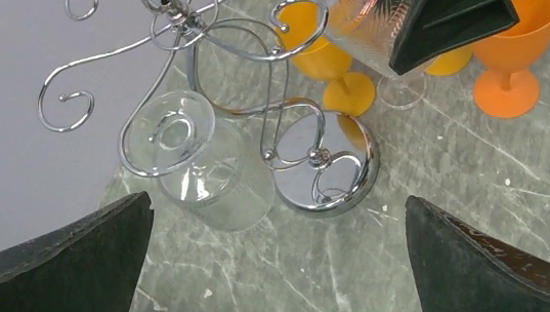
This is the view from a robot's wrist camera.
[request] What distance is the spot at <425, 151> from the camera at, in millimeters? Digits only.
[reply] 545
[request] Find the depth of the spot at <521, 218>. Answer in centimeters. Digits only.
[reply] 47.2
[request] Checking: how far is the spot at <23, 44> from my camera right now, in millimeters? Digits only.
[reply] 594
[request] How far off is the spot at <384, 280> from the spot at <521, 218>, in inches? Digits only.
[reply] 6.6
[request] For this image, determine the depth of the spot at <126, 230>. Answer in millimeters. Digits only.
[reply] 131
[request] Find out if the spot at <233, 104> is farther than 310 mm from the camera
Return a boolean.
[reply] True
